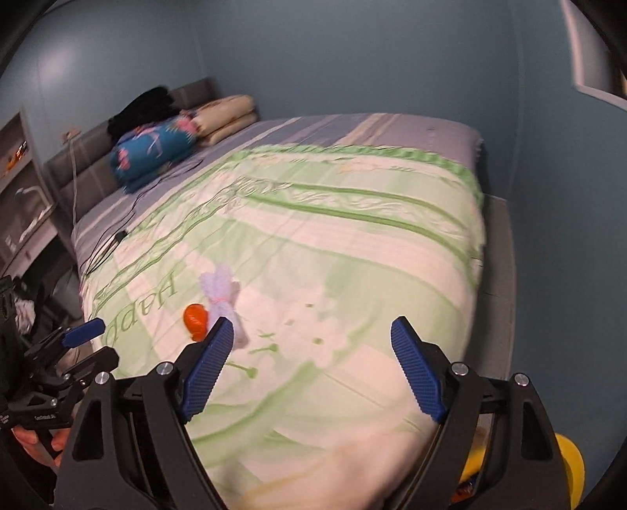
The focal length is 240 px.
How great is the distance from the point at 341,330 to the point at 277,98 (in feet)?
6.60

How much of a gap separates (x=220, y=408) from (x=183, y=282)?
281 mm

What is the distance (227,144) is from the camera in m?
1.45

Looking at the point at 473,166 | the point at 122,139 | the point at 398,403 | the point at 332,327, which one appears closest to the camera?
the point at 398,403

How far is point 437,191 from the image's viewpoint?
1.522 feet

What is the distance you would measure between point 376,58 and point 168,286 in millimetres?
1630

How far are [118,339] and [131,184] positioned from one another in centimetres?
134.8

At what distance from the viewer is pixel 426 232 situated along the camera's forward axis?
14.91 inches

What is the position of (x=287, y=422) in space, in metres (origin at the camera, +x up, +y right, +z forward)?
(-0.179, -0.028, 0.212)

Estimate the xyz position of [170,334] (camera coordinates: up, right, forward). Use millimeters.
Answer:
(-133, -237, 334)

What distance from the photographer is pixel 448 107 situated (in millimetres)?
1090

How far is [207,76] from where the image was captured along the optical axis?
181.7 cm

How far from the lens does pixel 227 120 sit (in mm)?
1608

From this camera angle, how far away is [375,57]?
110.5cm

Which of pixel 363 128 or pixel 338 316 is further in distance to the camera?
pixel 363 128

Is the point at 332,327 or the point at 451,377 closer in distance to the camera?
the point at 451,377

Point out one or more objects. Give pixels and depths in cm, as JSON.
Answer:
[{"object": "wrapper", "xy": [193, 315], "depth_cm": 32.4}]

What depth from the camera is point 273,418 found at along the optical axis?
0.22 meters
